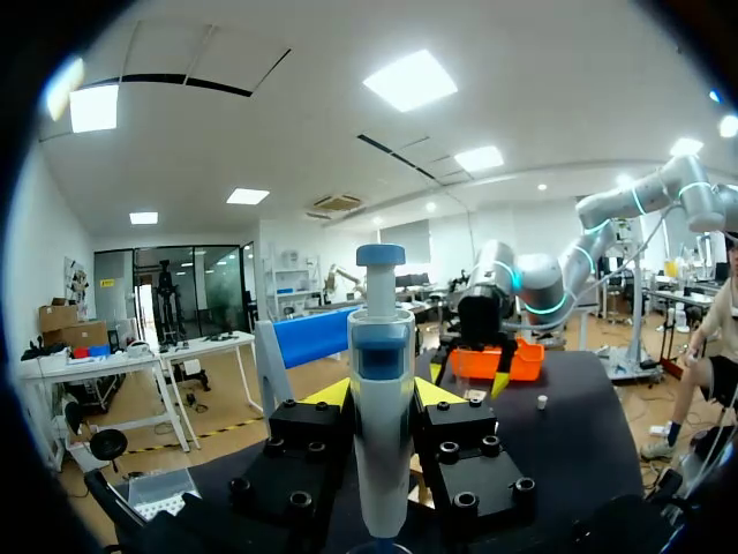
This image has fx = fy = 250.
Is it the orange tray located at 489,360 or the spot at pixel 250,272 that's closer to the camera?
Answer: the orange tray located at 489,360
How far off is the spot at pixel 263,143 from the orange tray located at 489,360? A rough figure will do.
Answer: approx. 2.8 meters
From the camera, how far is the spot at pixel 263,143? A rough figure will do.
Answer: approx. 2.1 meters
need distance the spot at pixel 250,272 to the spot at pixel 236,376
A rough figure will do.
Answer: approx. 3.6 meters
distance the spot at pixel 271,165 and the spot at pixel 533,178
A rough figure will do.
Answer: approx. 4.0 meters
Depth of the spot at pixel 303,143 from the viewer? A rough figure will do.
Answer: approx. 2.3 meters
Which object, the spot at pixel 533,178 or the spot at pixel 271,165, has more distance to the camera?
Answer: the spot at pixel 533,178
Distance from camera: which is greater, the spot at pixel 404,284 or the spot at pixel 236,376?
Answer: the spot at pixel 404,284
